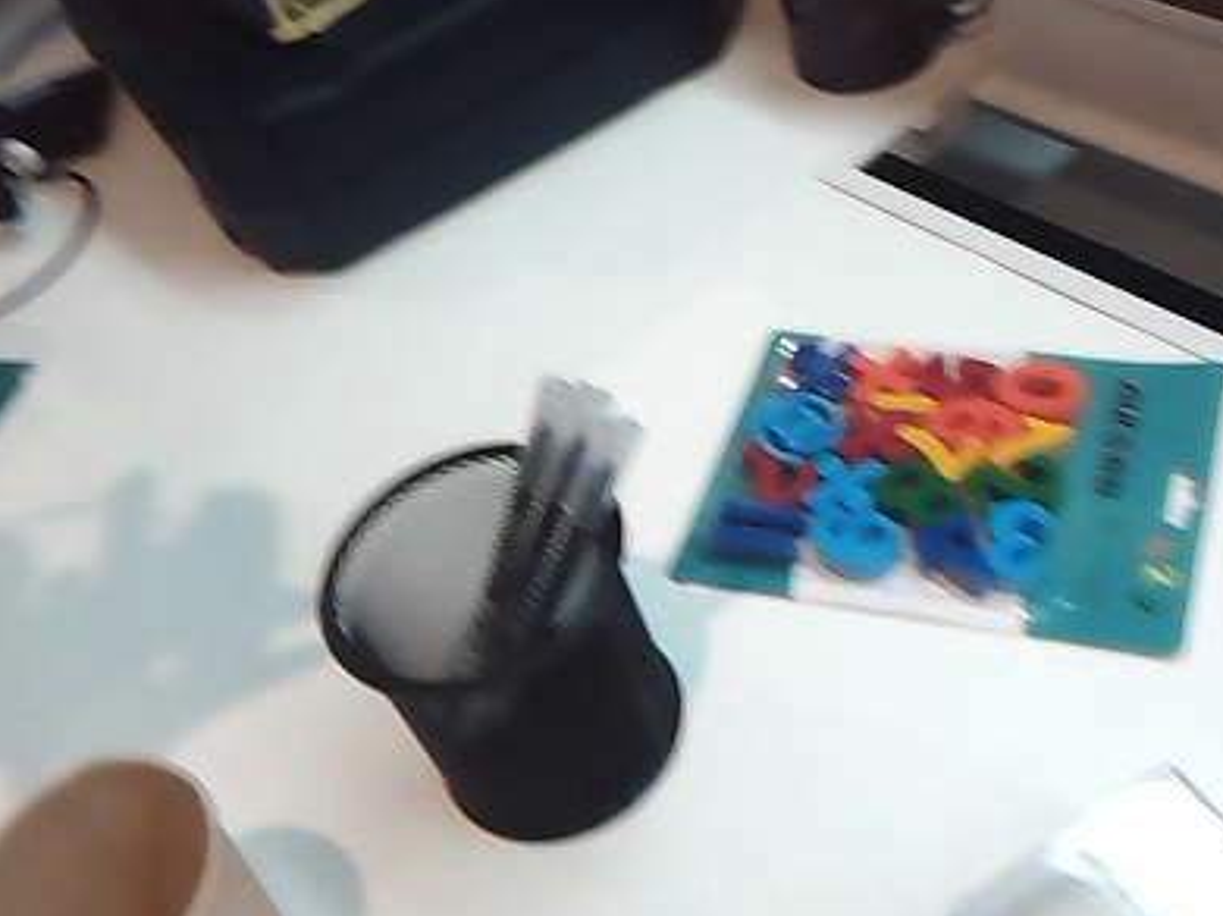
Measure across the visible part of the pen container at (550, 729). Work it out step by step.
Real span ≈ 12.2 cm
Opposite edges: (393, 486), (644, 788)
Apparent span = sqrt((644 - 393)^2 + (788 - 486)^2) = 393 px
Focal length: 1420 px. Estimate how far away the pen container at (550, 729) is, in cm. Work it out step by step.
Depth = focal length * real span / apparent span = 1420 * 12.2 / 393 = 44.1 cm
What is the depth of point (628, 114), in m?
0.710
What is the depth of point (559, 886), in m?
0.443
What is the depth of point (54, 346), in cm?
68.1
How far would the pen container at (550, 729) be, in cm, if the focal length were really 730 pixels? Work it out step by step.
Depth = focal length * real span / apparent span = 730 * 12.2 / 393 = 22.7 cm
